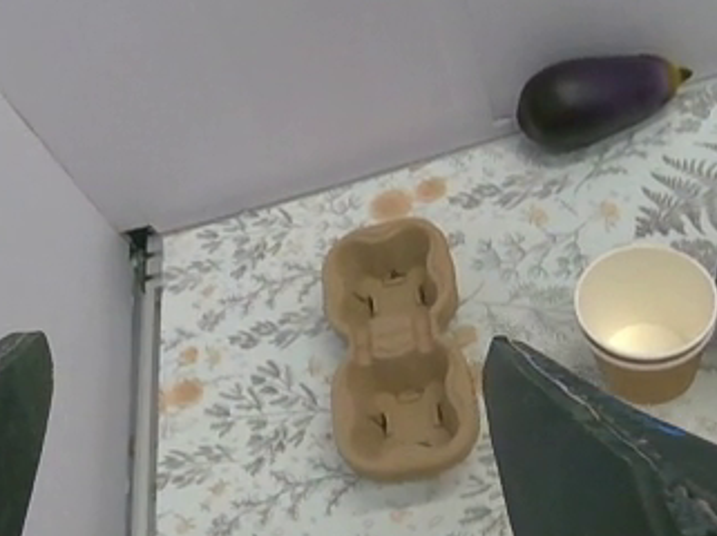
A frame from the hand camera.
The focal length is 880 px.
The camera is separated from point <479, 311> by 74.5 centimetres.
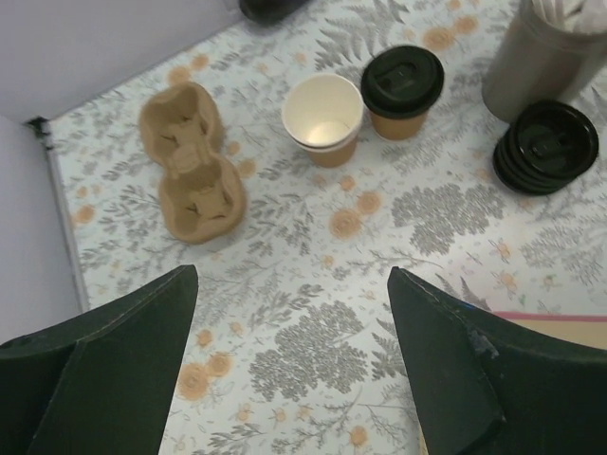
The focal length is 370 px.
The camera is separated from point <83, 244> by 55.3 centimetres.
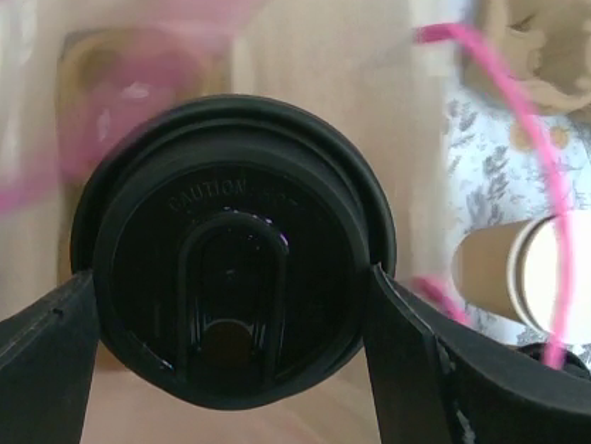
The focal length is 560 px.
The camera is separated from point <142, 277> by 14.0 centimetres.
